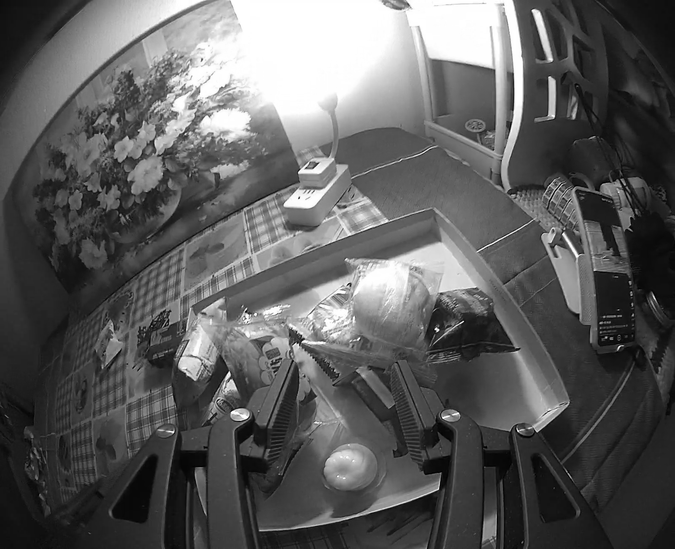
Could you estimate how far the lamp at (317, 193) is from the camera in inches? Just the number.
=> 12.4
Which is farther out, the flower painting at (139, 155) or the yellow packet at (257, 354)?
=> flower painting
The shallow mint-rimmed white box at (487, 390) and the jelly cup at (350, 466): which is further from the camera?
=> shallow mint-rimmed white box
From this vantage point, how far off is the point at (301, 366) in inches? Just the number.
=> 8.7
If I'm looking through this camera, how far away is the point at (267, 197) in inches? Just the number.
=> 15.9
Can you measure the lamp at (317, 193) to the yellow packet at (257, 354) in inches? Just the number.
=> 9.3
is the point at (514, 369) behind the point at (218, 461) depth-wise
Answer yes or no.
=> yes
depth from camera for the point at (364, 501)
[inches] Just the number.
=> 5.8
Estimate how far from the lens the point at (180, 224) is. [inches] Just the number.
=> 14.8
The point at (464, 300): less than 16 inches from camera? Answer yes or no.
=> yes
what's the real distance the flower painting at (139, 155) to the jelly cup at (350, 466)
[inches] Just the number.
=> 19.7
